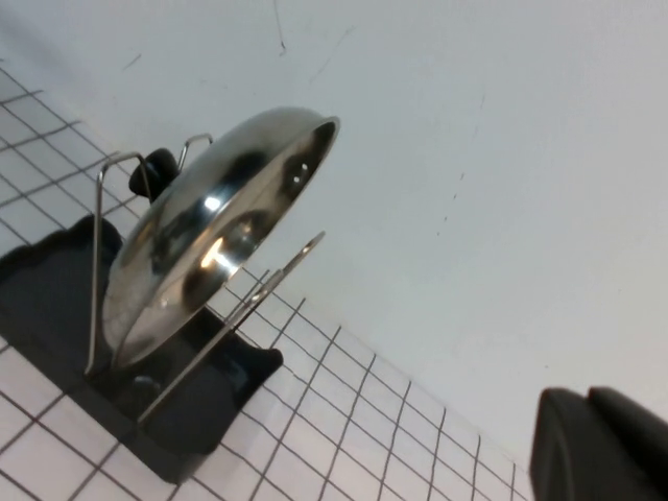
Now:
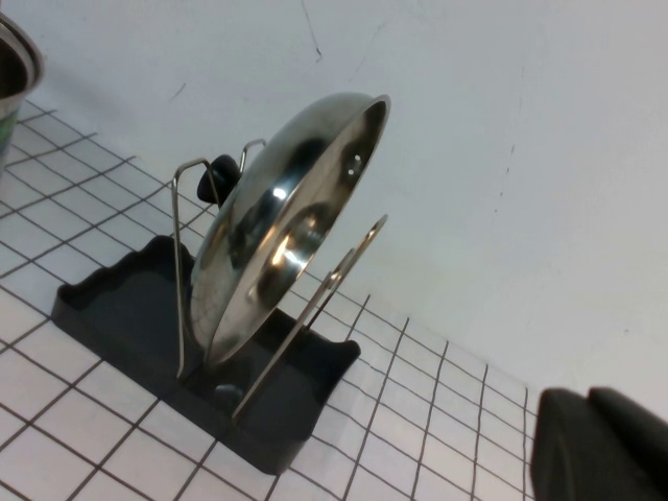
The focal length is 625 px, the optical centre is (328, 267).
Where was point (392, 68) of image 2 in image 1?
[357, 77]
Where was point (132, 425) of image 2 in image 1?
[31, 419]
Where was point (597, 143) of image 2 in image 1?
[545, 185]
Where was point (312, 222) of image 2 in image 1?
[248, 228]
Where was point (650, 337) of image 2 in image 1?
[568, 377]
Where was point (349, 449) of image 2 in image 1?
[257, 460]
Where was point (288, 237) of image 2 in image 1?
[221, 240]
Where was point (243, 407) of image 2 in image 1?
[154, 408]
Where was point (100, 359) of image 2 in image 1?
[7, 344]
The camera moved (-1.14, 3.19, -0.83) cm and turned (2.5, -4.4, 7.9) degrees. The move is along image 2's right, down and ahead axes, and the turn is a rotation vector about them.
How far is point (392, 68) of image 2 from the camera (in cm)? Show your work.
Match in image 1: (357, 77)
Lens distortion: small
With the camera's turn undone = (357, 77) rotated by (-2.5, 4.4, -7.9) degrees = (380, 100)
Disparity in y = 100 − 68 = 32 px
Pixels from centre = 100 − 267 = -167 px
Depth = (focal length × move down − pixels from centre × move ahead) / disparity = (625 × 3.19 − (-167) × (-0.83)) / 32 = (1993.75 − 138.61) / 32 = 1855.14 / 32 = 58.0 cm
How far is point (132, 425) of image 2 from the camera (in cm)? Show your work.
Match in image 1: (31, 419)
Lens distortion: small
With the camera's turn undone = (31, 419) rotated by (-2.5, 4.4, -7.9) degrees = (109, 478)
Disparity in y = 478 − 425 = 53 px
Pixels from centre = 478 − 267 = 211 px
Depth = (focal length × move down − pixels from centre × move ahead) / disparity = (625 × 3.19 − 211 × (-0.83)) / 53 = (1993.75 − (-175.13)) / 53 = 2168.88 / 53 = 40.9 cm
